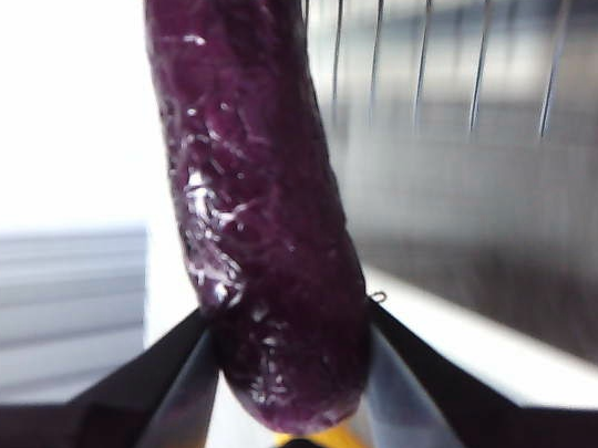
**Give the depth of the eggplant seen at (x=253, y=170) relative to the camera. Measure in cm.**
9.7 cm

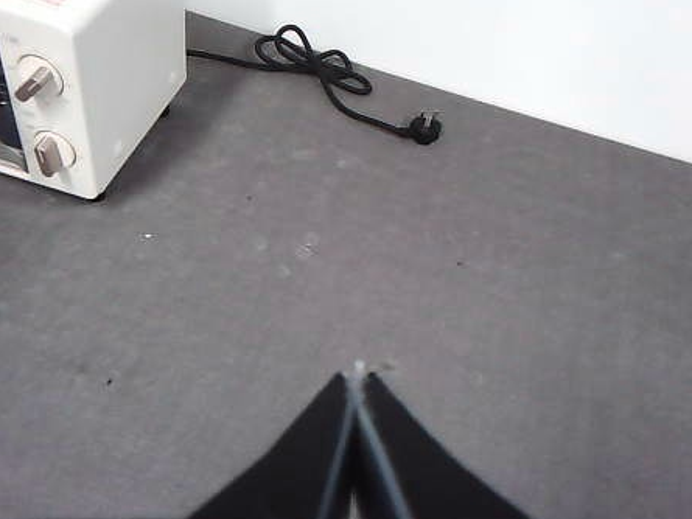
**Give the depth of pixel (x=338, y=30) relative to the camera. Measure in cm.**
87.1 cm

